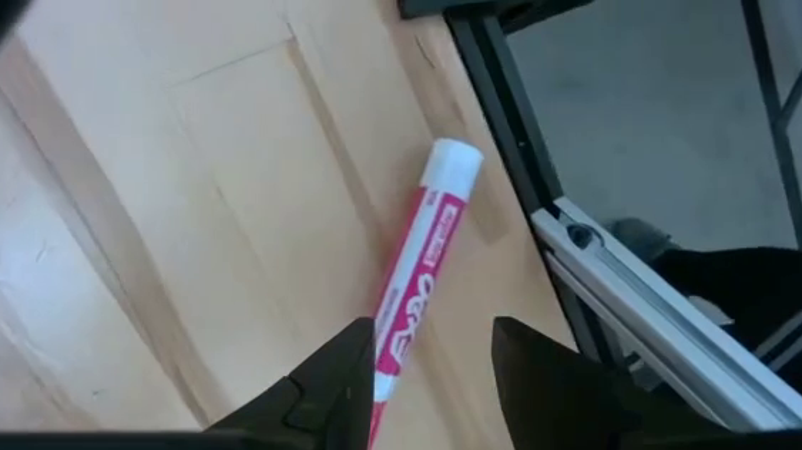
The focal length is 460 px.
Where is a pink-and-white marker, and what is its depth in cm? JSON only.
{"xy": [418, 291], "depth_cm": 15.5}
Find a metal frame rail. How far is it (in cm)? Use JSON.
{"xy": [650, 321], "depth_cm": 15.9}
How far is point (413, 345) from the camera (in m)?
0.17
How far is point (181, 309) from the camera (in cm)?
14.4
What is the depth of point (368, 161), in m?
0.16
